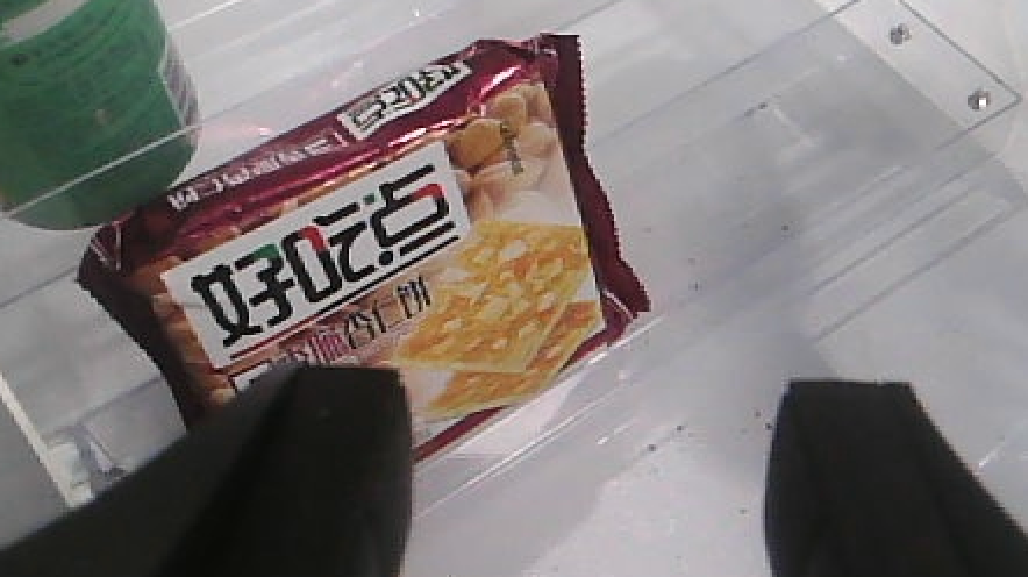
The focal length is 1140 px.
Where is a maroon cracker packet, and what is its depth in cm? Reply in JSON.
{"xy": [422, 233], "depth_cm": 32.7}
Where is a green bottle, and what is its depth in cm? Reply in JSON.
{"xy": [3, 5], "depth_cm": 26.2}
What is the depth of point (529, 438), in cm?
39.5
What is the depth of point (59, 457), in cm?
39.5
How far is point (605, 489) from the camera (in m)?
0.383
